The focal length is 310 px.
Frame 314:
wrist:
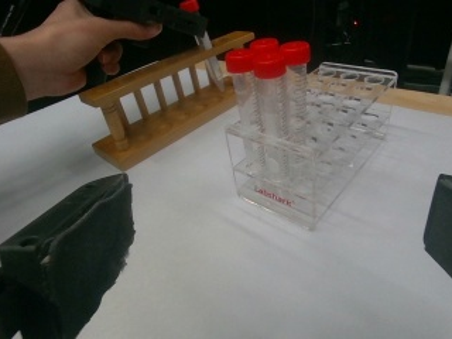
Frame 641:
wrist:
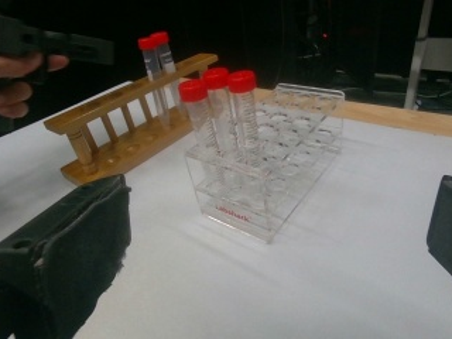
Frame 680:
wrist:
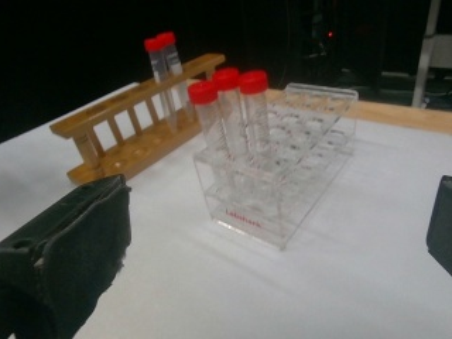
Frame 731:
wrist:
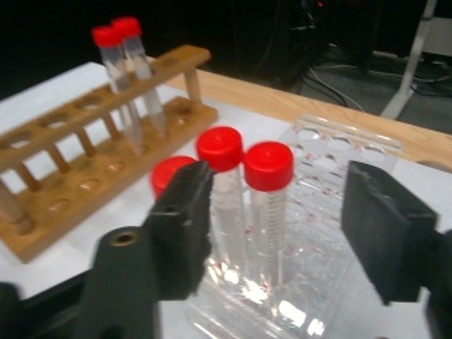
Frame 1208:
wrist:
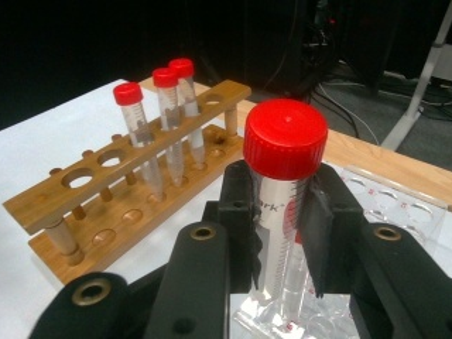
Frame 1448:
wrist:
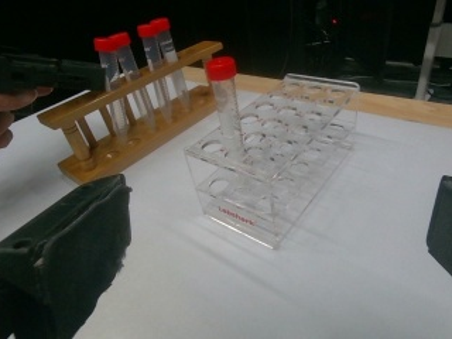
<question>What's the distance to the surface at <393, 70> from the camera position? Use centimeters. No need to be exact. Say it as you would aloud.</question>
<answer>One hundred eighty-nine centimetres</answer>
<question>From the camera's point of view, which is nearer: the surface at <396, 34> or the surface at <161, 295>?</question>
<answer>The surface at <161, 295></answer>
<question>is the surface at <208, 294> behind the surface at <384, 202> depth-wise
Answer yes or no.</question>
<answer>No</answer>
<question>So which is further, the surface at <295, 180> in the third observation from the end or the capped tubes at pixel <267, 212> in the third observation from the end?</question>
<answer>The surface at <295, 180> in the third observation from the end</answer>
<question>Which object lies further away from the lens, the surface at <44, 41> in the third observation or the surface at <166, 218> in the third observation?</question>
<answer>The surface at <44, 41> in the third observation</answer>
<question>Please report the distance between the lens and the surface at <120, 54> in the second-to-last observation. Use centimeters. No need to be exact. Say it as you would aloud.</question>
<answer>One hundred thirty-one centimetres</answer>
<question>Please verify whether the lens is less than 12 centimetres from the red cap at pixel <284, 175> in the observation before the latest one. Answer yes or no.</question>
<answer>Yes</answer>
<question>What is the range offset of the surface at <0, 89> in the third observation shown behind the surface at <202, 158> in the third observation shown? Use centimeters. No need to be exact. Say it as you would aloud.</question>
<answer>Seventy-seven centimetres</answer>
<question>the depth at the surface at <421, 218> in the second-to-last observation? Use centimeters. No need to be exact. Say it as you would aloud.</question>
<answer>Twenty-one centimetres</answer>
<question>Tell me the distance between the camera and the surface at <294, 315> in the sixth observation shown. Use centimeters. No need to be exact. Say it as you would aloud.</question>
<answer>Nineteen centimetres</answer>
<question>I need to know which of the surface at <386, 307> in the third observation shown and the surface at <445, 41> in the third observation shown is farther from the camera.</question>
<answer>The surface at <445, 41> in the third observation shown</answer>
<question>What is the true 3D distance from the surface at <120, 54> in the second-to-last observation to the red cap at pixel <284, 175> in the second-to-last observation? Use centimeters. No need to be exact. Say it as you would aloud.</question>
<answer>One hundred forty-one centimetres</answer>
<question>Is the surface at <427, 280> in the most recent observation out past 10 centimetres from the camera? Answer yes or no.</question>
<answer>Yes</answer>
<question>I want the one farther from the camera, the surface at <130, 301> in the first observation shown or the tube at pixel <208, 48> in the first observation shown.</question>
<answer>The tube at pixel <208, 48> in the first observation shown</answer>
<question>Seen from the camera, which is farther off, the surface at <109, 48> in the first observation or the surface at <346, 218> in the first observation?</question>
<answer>The surface at <109, 48> in the first observation</answer>
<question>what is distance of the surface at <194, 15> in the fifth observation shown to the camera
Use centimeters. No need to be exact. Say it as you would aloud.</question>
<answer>One hundred forty-seven centimetres</answer>
